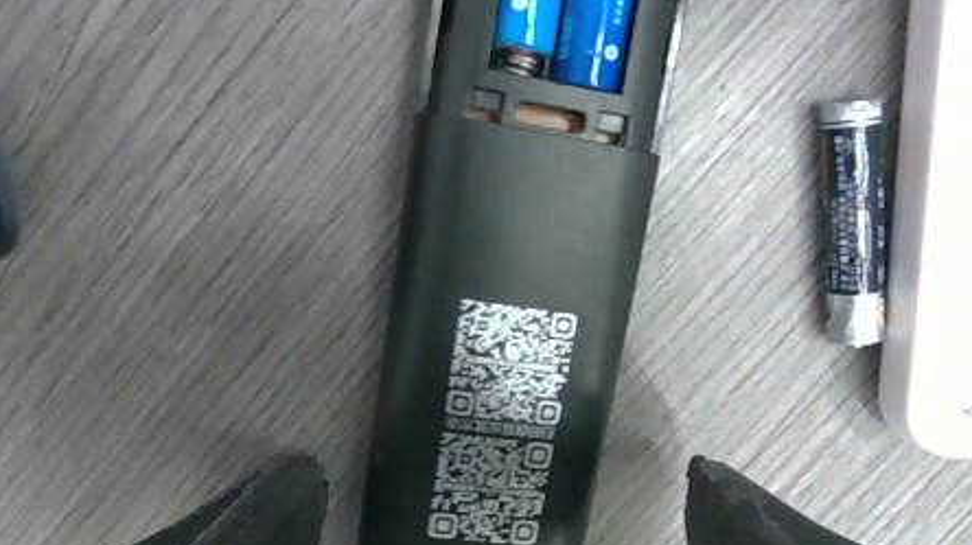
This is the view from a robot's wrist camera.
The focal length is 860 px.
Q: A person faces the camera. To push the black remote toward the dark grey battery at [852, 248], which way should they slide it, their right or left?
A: left
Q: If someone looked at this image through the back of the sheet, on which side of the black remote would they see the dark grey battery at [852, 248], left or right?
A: left
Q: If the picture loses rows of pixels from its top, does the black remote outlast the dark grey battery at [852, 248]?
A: yes
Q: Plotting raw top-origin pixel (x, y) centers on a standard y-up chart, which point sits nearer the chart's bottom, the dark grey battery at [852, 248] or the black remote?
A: the dark grey battery
